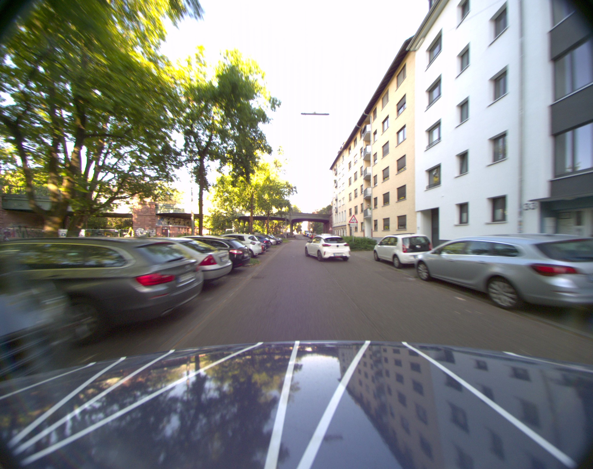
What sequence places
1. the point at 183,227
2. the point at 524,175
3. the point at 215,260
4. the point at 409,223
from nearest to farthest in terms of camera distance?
the point at 215,260 → the point at 524,175 → the point at 409,223 → the point at 183,227

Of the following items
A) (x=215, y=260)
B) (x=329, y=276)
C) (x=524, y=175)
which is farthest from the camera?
(x=524, y=175)

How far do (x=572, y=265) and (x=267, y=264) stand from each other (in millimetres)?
10366

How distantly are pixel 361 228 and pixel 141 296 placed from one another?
100.0 ft

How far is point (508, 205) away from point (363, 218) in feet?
65.5

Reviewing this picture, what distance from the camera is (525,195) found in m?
8.79

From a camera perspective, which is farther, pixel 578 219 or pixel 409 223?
pixel 409 223

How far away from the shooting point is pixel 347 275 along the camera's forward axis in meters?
8.38

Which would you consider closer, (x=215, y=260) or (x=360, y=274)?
(x=215, y=260)

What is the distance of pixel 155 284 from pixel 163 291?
213 mm

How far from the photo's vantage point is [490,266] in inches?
177

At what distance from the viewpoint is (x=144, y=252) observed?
3.47m

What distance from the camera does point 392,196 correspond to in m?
21.2

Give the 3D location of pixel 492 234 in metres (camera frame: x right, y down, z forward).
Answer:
(9.63, -0.11, 10.27)

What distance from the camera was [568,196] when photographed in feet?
25.1

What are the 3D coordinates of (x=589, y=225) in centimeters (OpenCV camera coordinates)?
(1042, -41, 743)

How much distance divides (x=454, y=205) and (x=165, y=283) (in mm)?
15296

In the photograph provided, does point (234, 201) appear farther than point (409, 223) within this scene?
Yes

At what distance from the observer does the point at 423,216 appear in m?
16.4

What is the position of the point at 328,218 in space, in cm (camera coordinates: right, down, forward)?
(840, -487, 5612)

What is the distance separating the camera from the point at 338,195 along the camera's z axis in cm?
4532

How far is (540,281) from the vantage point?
362cm

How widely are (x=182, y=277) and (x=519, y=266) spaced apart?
6.26 m
